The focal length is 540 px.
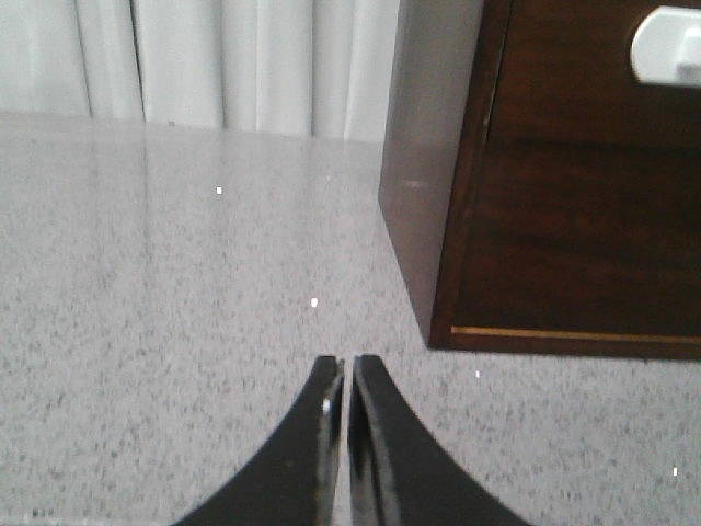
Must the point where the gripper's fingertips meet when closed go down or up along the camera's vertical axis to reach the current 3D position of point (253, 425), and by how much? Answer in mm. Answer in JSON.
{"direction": "down", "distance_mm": 46}

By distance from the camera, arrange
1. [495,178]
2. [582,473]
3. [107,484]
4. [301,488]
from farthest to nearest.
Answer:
[495,178], [582,473], [107,484], [301,488]

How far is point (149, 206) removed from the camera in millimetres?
453

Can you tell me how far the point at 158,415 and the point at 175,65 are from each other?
564mm

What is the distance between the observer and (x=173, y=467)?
209 millimetres

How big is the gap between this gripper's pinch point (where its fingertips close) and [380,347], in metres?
0.178

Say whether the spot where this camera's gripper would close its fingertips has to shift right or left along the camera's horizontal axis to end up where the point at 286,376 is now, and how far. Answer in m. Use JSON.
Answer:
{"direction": "left", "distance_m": 0.031}

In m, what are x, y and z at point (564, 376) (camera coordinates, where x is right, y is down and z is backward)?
(0.111, 0.070, -0.282)

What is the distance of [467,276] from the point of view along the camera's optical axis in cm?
27.7

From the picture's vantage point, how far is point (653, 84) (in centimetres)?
24.5

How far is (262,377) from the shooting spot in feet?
0.858

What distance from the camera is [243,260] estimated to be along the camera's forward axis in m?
0.376

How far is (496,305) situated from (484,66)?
0.397ft

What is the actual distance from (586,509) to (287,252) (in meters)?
0.248

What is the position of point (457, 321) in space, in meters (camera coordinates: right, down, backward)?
(0.056, 0.043, -0.287)

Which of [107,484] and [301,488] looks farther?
[107,484]

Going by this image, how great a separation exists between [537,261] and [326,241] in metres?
0.182

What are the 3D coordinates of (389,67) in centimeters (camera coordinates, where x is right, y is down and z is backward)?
(5.0, -22.6, -70.3)

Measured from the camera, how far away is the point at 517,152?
0.253 meters

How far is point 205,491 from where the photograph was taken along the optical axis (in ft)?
0.656

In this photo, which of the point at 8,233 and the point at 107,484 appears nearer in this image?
the point at 107,484

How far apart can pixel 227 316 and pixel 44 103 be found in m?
0.569

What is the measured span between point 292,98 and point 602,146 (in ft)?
1.699

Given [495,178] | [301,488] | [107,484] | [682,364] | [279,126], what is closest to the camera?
[301,488]

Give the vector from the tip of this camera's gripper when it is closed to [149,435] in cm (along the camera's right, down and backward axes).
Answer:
(-8.2, 4.6, -10.6)

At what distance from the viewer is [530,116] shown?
0.247 meters

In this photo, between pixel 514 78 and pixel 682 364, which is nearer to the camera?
pixel 514 78
